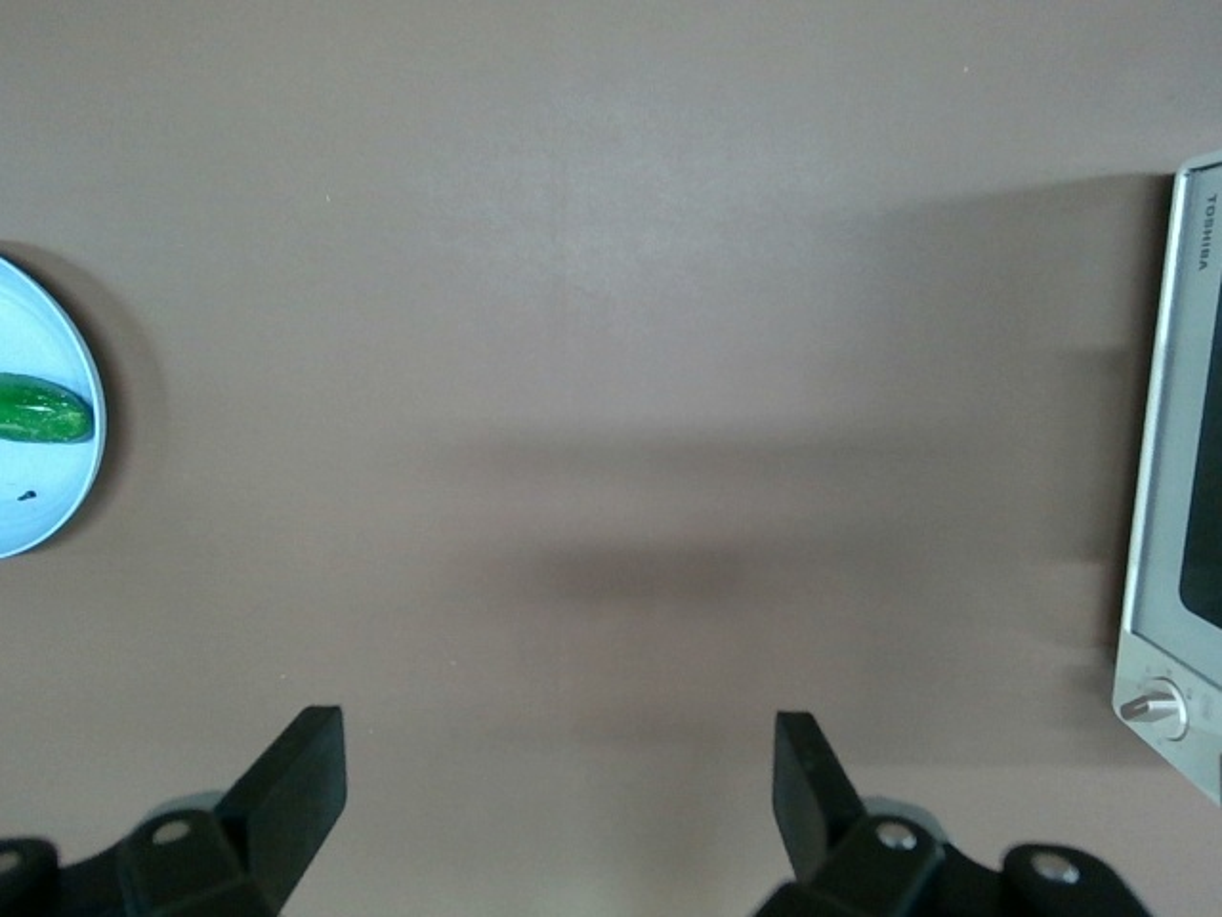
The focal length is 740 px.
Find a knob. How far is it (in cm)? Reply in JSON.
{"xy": [1159, 707], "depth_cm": 45.5}
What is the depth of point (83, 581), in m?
0.544
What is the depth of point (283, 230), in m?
0.490
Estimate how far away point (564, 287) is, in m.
0.491
